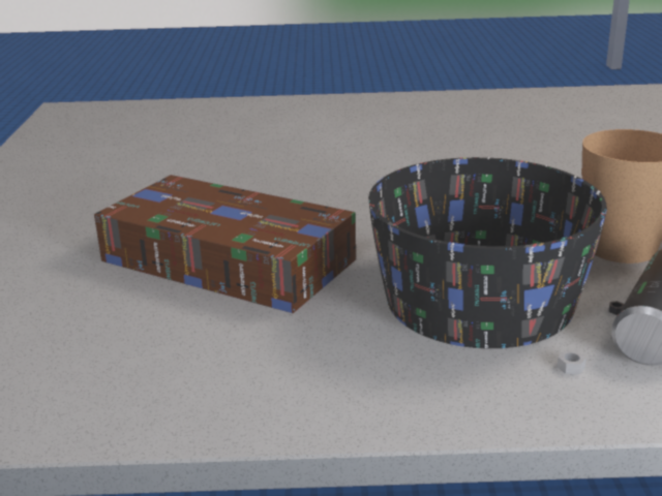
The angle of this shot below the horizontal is 26 deg.
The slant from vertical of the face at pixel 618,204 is 7 deg.
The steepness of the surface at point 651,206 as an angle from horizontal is 83 deg.
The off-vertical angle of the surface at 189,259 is 0 deg.
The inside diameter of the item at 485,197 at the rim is 19.7 cm.
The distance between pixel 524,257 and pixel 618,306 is 15.8 cm.
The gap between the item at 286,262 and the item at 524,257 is 4.3 cm.
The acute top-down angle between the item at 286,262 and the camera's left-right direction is 30 deg.
